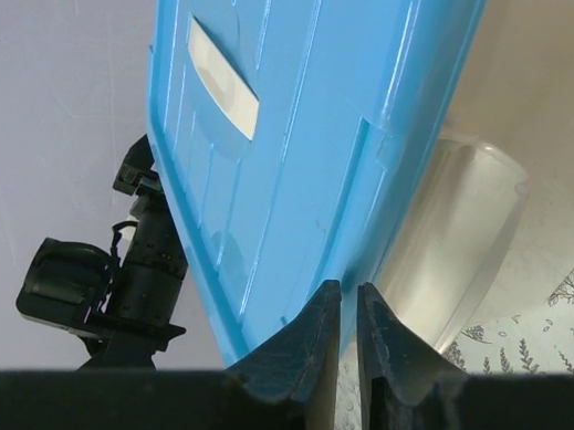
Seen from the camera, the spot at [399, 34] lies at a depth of 12.0 centimeters.
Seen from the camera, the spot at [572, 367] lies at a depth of 26.0 centimeters.
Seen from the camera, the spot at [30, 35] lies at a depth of 53.2 centimeters.
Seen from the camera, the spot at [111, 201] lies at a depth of 59.7 centimeters.
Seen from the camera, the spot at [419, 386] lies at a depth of 6.7 centimeters.
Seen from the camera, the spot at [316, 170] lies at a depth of 17.0 centimeters.
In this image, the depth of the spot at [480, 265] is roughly 15.3 centimeters.
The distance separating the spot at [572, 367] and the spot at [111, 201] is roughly 51.4 centimeters.
